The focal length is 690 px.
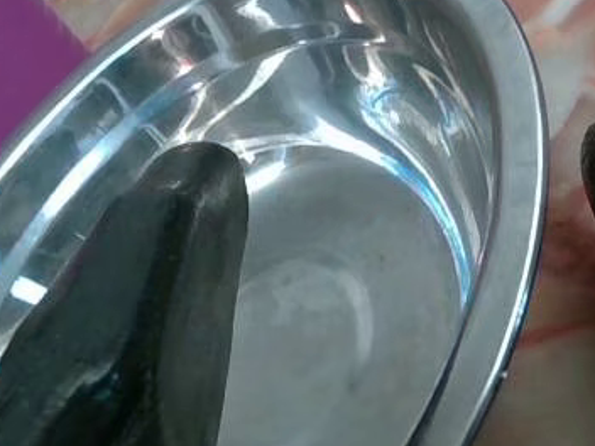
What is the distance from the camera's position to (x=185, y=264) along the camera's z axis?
2.72 inches

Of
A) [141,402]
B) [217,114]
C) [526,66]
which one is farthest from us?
[217,114]

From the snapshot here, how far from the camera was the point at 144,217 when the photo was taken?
7.3 cm

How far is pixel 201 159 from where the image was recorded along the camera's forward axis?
0.09 m

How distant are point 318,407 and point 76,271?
0.07 m

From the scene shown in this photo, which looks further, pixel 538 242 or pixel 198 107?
pixel 198 107

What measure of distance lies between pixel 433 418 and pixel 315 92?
0.10 metres

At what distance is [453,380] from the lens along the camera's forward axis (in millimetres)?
71

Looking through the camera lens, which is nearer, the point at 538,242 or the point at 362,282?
the point at 538,242

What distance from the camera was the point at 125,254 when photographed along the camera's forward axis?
0.224ft

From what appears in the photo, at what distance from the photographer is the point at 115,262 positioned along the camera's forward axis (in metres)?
0.07

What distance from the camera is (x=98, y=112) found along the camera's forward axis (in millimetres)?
178

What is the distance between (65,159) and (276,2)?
7.0cm

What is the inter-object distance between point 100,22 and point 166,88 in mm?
196

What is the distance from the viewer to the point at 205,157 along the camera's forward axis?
9.2 cm

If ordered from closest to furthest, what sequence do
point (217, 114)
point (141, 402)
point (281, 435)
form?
point (141, 402) → point (281, 435) → point (217, 114)

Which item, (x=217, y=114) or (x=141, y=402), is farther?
(x=217, y=114)

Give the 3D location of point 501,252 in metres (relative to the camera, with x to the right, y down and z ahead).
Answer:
(0.023, 0.003, 0.075)

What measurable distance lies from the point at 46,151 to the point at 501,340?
14.3cm

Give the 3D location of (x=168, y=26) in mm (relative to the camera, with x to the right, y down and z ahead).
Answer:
(-31, -47, 164)

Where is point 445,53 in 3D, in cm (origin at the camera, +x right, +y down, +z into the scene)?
(2.6, -3.0, 11.6)

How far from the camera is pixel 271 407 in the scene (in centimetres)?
13.6
